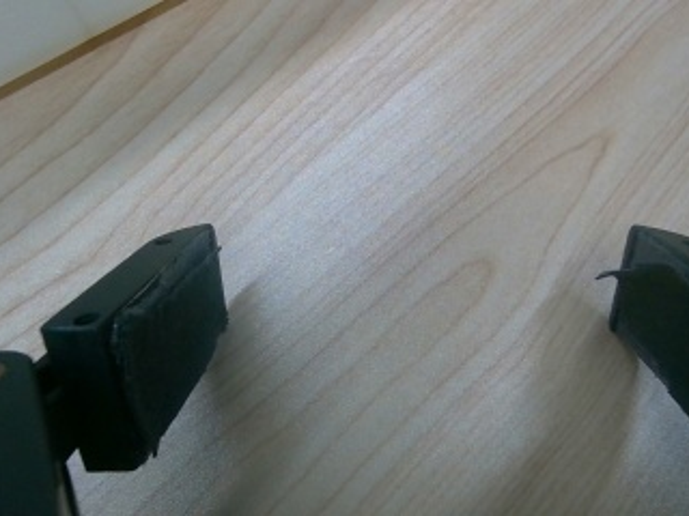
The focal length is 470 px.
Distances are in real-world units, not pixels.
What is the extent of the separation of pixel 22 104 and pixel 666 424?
0.173 metres

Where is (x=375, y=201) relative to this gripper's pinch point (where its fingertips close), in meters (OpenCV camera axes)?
(-0.012, -0.016, 0.002)

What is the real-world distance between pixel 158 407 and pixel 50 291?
0.183 feet

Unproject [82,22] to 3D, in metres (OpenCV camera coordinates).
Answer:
(-0.071, -0.065, 0.134)

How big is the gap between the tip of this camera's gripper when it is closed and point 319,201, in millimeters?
30

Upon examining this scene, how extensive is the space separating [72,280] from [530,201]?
0.107m

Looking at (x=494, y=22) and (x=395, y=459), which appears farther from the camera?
(x=494, y=22)

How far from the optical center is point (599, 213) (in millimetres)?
106

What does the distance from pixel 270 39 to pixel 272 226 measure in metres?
0.061

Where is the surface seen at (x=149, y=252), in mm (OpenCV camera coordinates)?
(-33, -1, 82)

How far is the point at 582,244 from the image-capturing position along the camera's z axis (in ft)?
0.340

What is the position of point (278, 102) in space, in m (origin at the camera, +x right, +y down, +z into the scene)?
(-0.017, -0.042, 0.127)

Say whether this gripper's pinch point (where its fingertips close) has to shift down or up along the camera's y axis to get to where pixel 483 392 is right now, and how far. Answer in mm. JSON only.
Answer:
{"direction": "down", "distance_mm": 25}

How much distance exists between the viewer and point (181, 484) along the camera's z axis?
9.1 cm

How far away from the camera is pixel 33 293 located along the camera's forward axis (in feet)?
0.358

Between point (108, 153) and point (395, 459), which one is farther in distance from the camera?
point (108, 153)

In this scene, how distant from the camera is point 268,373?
0.098 meters

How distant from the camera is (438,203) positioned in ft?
0.363

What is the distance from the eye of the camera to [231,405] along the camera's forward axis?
3.78 inches

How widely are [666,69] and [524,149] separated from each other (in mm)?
52

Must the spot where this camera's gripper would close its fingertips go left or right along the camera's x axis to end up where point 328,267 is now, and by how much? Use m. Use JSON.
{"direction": "left", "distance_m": 0.023}

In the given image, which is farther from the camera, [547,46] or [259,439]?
[547,46]

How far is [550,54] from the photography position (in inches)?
5.03

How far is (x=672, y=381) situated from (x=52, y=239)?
131 mm

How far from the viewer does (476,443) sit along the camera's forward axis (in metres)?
0.089
